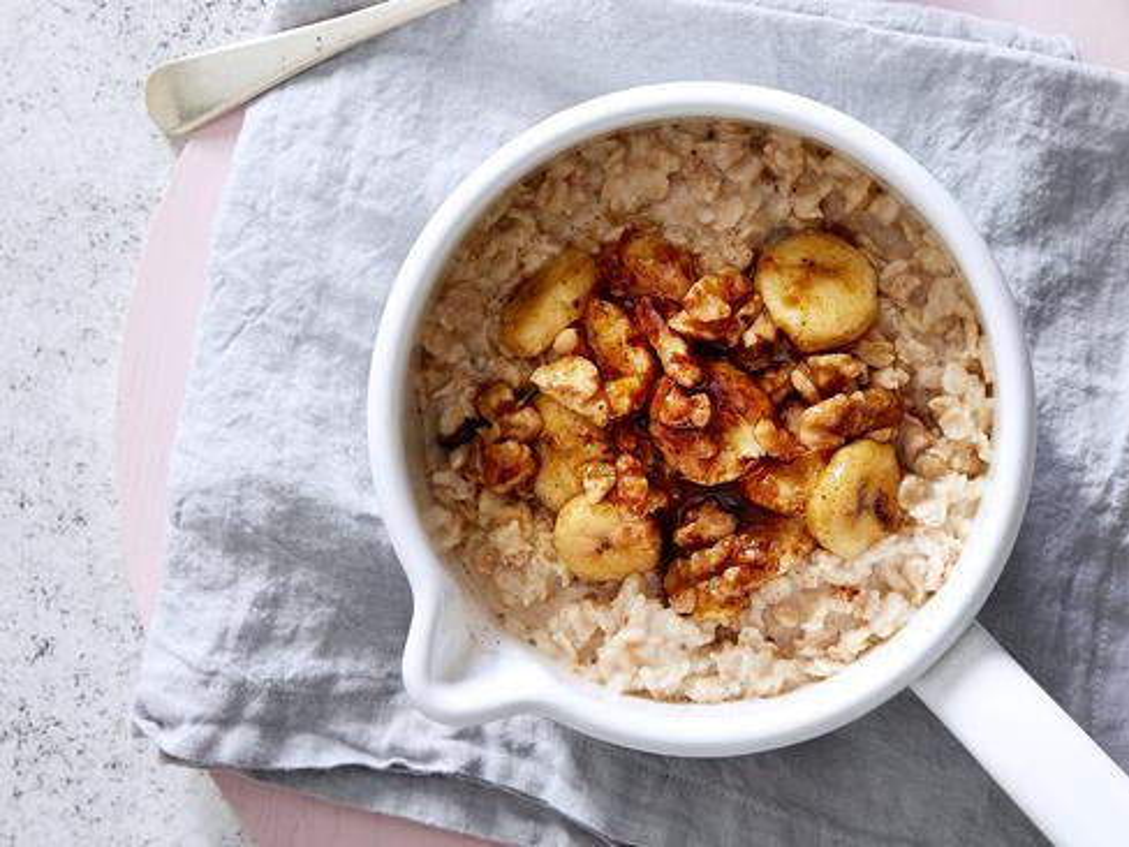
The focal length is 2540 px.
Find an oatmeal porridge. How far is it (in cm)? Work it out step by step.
Pixel: (702, 410)
Opposite edges: (572, 151), (831, 669)
Size in pixels = √((831 - 572)² + (669 - 151)²) = 579 px
Physical size ≈ 13.9 cm
Distance = focal length × physical size / size in pixels = 2540 × 13.9 / 579 = 61.0 cm
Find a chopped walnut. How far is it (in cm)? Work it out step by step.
Pixel: (732, 570)
Opposite edges: (669, 605), (803, 531)
Size in pixels = √((803 - 669)² + (605 - 531)²) = 153 px
Physical size ≈ 3.6 cm
Distance = focal length × physical size / size in pixels = 2540 × 3.6 / 153 = 59.8 cm
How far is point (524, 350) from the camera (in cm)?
60.8
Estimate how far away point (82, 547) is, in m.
0.706
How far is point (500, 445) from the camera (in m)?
0.607
